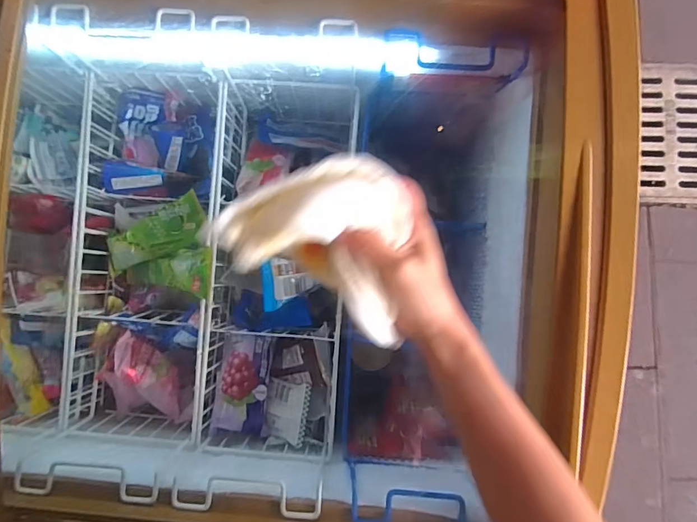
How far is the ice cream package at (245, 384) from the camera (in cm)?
65.9
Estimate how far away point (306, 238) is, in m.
0.296
